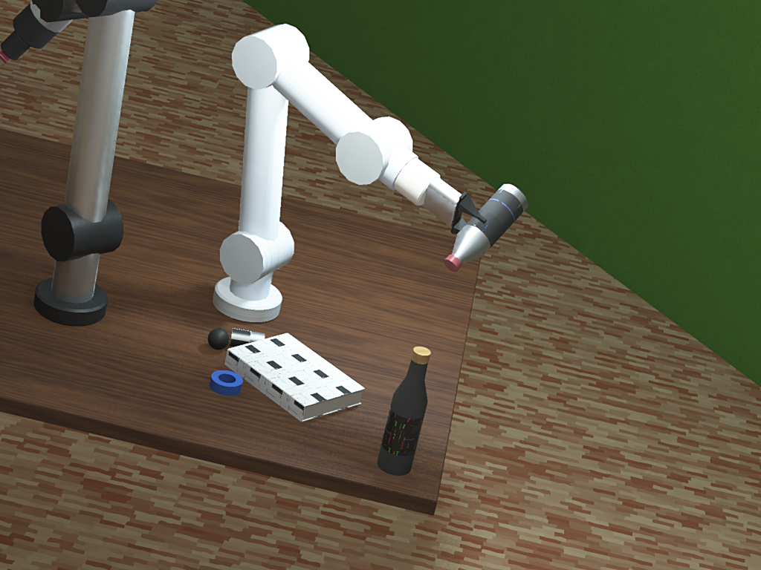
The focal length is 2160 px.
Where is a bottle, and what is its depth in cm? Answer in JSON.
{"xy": [405, 418], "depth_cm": 364.2}
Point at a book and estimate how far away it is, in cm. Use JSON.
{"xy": [294, 377], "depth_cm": 385.6}
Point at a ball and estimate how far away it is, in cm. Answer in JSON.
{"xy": [218, 338], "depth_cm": 393.1}
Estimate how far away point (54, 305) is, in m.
3.907
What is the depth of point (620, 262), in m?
6.579
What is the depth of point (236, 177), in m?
6.692
